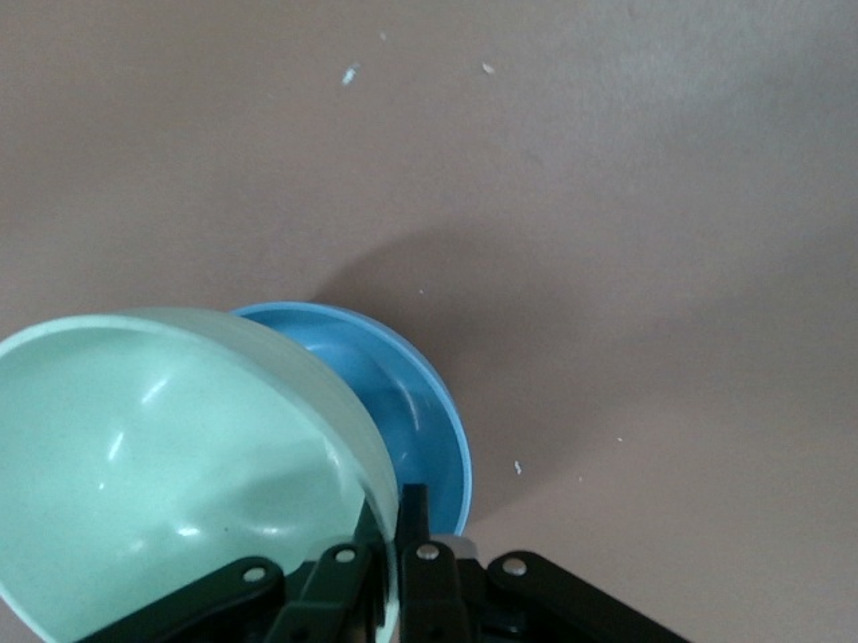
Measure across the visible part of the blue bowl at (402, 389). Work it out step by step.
Actual size ≈ 10.1 cm
Edge pixels: (299, 302), (471, 492)
Size in the image = √((471 - 299)² + (492 - 302)²) = 256 px
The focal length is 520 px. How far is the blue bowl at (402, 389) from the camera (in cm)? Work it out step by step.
Distance = focal length × actual size / size in the image = 520 × 10.1 / 256 = 20.5 cm
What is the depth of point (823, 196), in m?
0.196
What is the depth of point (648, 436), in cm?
22.6
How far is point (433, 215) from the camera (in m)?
0.220
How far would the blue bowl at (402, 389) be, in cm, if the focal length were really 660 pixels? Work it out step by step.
Distance = focal length × actual size / size in the image = 660 × 10.1 / 256 = 26.0 cm
